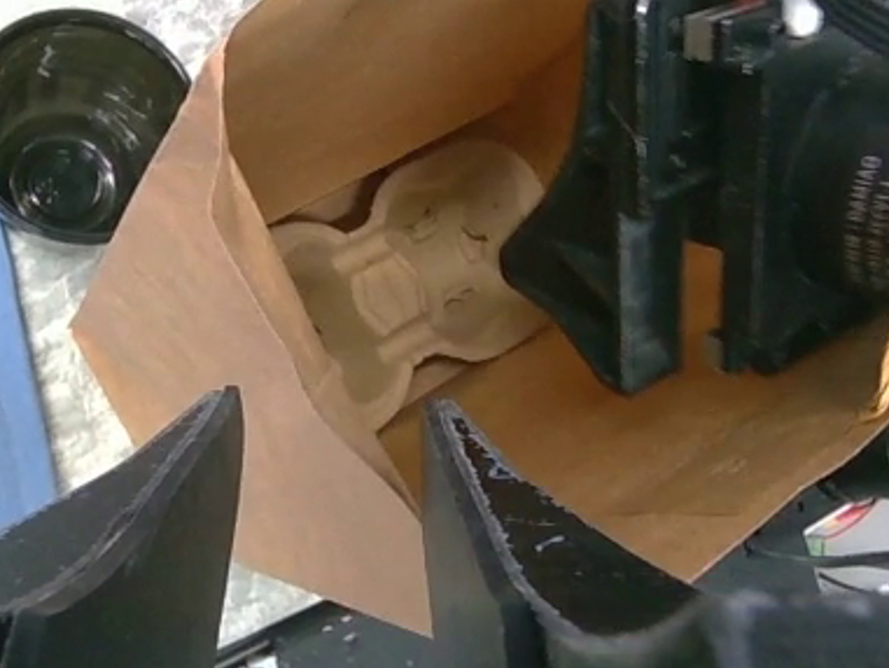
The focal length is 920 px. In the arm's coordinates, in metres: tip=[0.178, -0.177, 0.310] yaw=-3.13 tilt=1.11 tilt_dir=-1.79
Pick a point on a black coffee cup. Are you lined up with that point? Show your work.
Black coffee cup: at (71, 99)
Where the gripper would land if it went straight down: (290, 418)
Error right in the picture ≈ -0.018 m
Error up in the picture ≈ 0.147 m
Picture right, in the arm's axes = (cos(yaw), sin(yaw)) = (cos(-3.13), sin(-3.13)) = (-1.000, -0.012)
Picture up, in the arm's axes = (-sin(yaw), cos(yaw)) = (0.012, -1.000)
Move = error right × picture right + error up × picture up = -0.018 × (-1.000, -0.012) + 0.147 × (0.012, -1.000) = (0.020, -0.147) m
Goal = tip + move = (0.178, -0.177) + (0.020, -0.147) = (0.198, -0.324) m
Length of the move = √(0.020² + (-0.147)²) = 0.148 m
Lined up (within 0.02 m)? 0.148 ≥ 0.02, so no
